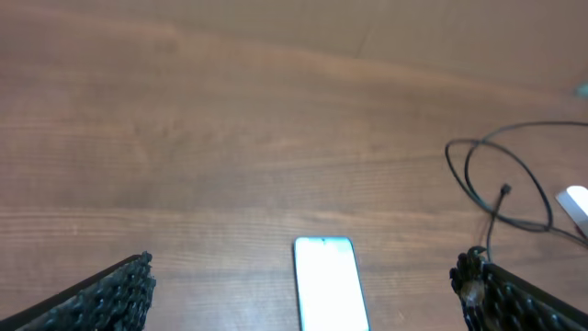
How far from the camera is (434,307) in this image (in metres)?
0.360

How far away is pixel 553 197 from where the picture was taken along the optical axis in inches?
21.42

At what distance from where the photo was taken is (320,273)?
0.343 metres

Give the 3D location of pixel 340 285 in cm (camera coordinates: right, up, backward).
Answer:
(5.2, -13.7, -34.1)

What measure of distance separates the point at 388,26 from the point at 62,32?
576 mm

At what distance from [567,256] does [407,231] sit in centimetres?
28.4

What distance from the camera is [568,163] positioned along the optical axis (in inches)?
24.57

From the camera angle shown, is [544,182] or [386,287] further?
[544,182]

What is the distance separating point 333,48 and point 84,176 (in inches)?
19.90

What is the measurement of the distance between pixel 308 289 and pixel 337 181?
160 mm

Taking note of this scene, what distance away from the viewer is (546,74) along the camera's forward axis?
2.547ft

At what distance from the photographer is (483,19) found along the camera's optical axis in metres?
0.624

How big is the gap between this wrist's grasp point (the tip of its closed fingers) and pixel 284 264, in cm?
25.9

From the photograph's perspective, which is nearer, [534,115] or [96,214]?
[96,214]

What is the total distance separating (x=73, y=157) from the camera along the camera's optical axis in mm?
349

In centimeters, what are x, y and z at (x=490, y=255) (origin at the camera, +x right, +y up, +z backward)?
(28.2, -12.8, -42.7)

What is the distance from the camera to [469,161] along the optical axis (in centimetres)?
54.0

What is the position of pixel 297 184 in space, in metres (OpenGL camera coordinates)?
(0.003, -0.025, -0.410)

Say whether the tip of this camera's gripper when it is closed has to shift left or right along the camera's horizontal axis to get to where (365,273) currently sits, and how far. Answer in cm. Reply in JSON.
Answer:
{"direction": "right", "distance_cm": 8.6}

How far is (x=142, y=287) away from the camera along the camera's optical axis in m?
0.088

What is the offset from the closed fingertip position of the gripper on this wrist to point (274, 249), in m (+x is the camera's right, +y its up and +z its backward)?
(-0.023, -0.064, -0.254)

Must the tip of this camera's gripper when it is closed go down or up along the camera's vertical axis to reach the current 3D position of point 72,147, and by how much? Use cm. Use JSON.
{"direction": "up", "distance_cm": 5.6}

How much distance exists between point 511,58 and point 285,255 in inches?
29.31

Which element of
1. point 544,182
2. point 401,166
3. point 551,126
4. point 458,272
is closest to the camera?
point 458,272

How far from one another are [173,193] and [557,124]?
861 millimetres

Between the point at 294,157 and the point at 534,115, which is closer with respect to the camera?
the point at 294,157

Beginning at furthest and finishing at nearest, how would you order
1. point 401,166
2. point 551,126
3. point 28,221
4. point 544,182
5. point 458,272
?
point 551,126, point 544,182, point 401,166, point 28,221, point 458,272
